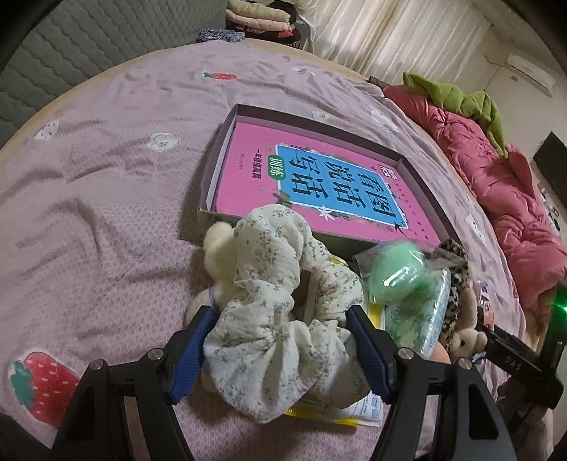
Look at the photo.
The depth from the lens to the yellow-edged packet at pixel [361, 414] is 9.3 centimeters.
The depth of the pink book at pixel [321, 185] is 24.3 centimeters.
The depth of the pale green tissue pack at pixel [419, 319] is 12.8 centimeters.
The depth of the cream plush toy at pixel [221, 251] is 12.4 centimeters.
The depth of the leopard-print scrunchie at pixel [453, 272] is 15.2 centimeters.
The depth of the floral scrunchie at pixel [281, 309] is 9.2 centimeters.
